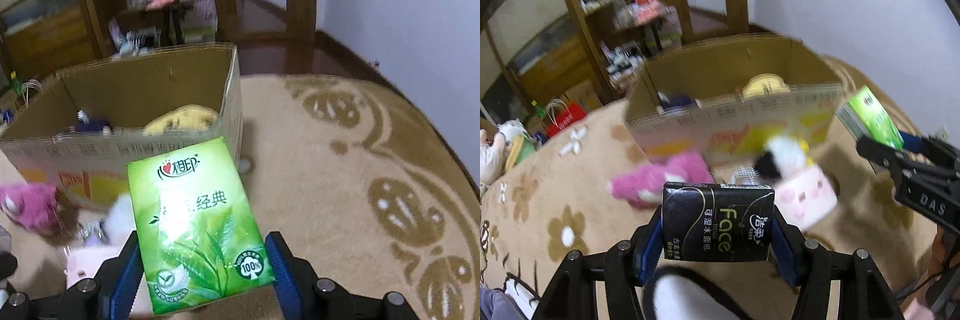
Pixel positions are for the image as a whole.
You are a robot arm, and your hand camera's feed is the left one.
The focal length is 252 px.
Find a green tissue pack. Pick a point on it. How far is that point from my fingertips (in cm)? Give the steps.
Where the fingertips would meet: at (208, 241), depth ≈ 12.9 cm
Green tissue pack: at (199, 228), depth ≈ 10.2 cm
Forward = object depth - fingertip depth = 10.2 - 12.9 = -2.7 cm
Right of the fingertips ≈ -0.4 cm
Down from the fingertips ≈ -1.3 cm
Straight-line distance = √(forward² + right² + down²) = √((-2.7)² + (-0.4)² + (-1.3)²) = 3.0 cm
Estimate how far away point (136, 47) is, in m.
1.185
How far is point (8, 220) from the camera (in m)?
0.262
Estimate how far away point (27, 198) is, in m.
0.201
